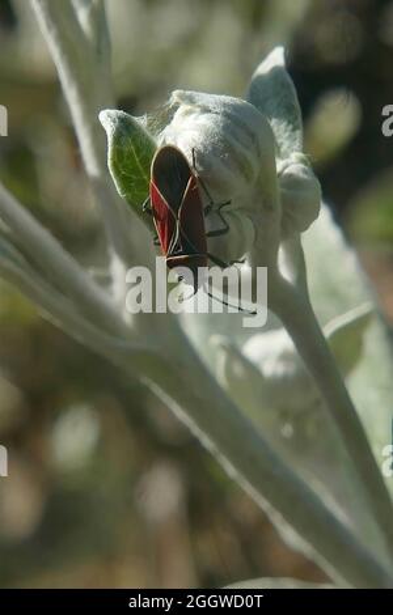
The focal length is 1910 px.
Seen from the camera, the silvery flower bud at (224, 161) lies at a depth of 0.138 metres.
Seen from the camera, the green leaf at (129, 157) lies at a depth of 0.141 metres.
Seen from the camera, pixel (185, 402) lies at a depth of 0.167 metres.
